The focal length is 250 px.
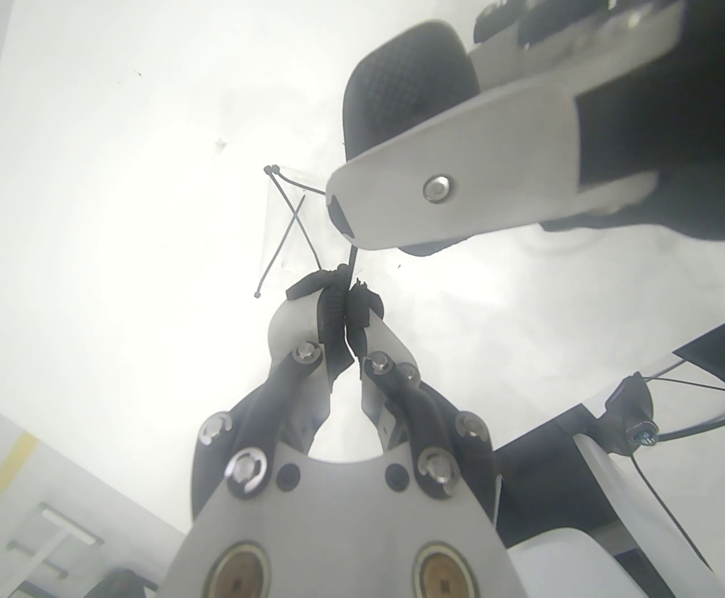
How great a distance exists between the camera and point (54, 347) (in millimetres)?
317

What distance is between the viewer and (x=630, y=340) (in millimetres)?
227

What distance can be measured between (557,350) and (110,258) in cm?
45.9

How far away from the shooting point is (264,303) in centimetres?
26.2

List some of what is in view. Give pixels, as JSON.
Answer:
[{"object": "thin black zip tie", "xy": [351, 264]}]

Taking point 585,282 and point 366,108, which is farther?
point 585,282

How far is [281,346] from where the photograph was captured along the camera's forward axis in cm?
9.2

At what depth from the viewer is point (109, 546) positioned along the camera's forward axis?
6.097 feet

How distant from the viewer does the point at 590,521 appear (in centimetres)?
31.2

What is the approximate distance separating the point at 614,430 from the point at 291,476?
880 millimetres

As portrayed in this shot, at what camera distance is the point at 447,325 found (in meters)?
0.244

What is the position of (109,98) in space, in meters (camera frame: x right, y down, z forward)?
(-0.206, -0.172, 0.218)

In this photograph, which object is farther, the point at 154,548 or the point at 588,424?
the point at 154,548

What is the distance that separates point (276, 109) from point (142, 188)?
5.90 inches

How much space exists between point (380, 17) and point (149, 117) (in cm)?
20.3

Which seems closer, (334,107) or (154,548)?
(334,107)

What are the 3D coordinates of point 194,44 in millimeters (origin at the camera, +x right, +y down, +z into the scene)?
(-120, -197, 197)

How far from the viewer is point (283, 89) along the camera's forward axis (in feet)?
0.652
